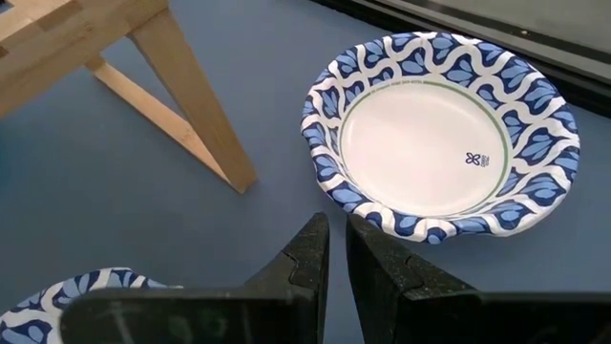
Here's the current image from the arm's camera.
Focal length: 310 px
Prompt: Distance of the patterned dish @ column 440, row 128 from the gripper fingertips? Answer in centimetres.
Response: 18.9cm

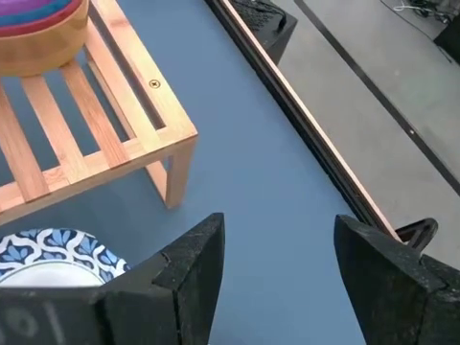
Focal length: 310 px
Prompt: Distance of the patterned dish @ column 61, row 248 from the gripper fingertips? Answer in centimetres.
Response: 29.6cm

